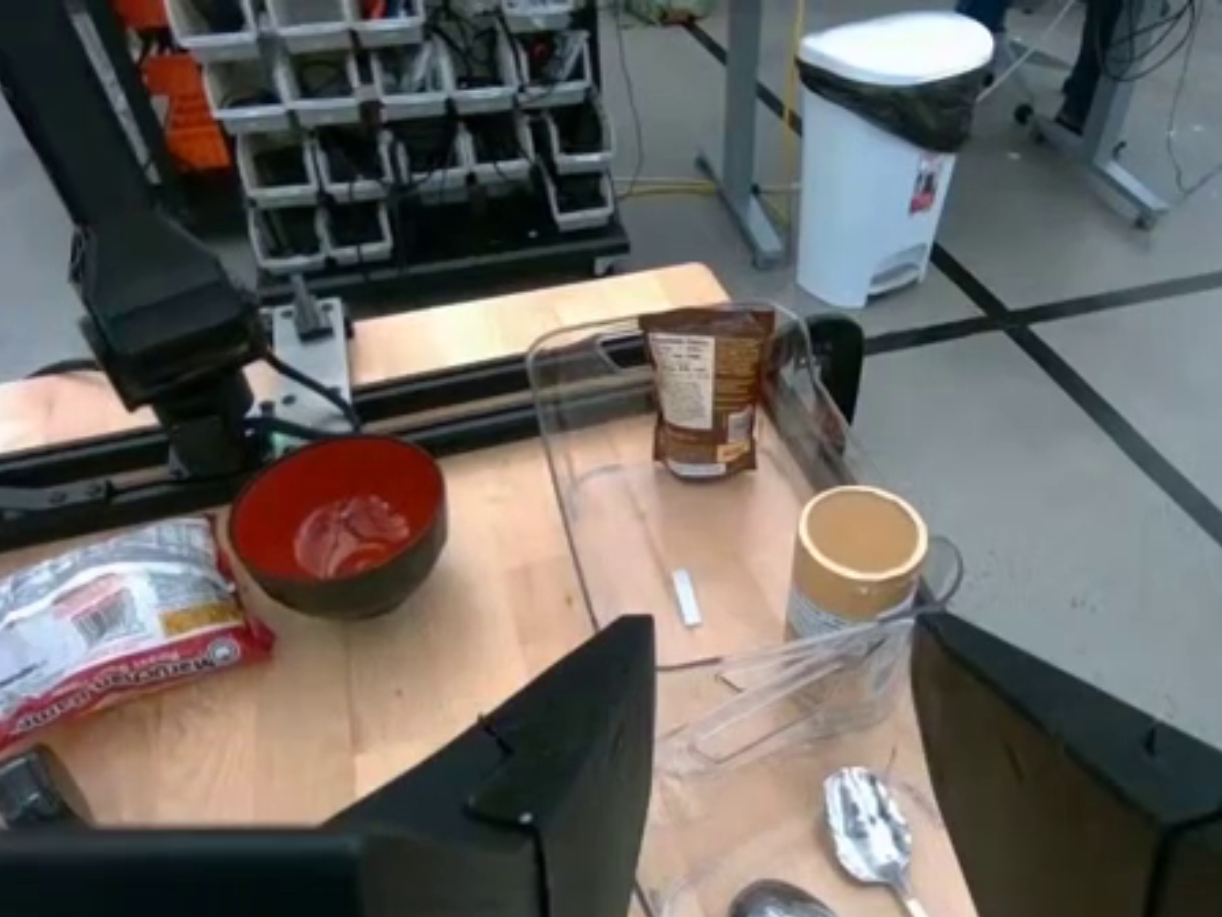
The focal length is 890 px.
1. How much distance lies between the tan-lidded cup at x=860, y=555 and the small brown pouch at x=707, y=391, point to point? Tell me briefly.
Somewhere around 6.9 inches.
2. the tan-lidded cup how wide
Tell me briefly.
Around 2.2 inches across.
